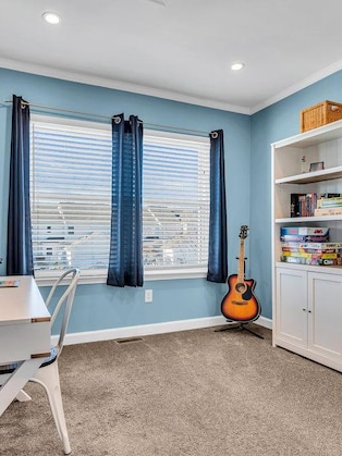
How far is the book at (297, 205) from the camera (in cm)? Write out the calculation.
Endpoints: (297, 193), (297, 217)
True size ~ 22.3 cm
Size in the image = 217 - 193 = 24 px
Focal length ~ 330 px
Depth = focal length * true size / size in the image = 330 * 22.3 / 24 = 306.6 cm
